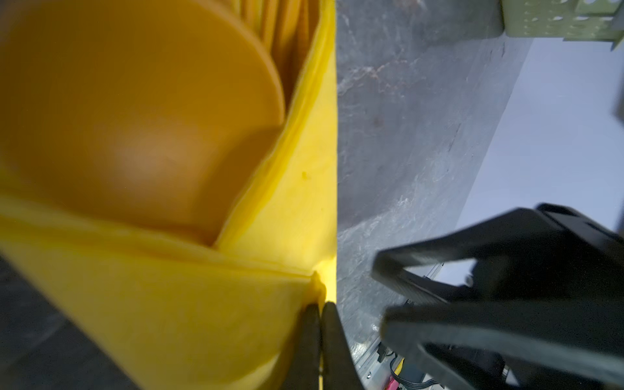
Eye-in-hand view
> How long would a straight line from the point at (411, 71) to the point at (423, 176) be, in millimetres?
103 millimetres.
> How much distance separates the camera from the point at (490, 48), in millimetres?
214 millimetres.
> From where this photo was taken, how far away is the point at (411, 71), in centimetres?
11.7 centimetres.
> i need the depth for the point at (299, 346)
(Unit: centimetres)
6.8 centimetres.
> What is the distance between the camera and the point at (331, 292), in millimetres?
108 millimetres.
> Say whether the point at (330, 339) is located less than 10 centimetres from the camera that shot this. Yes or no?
Yes.
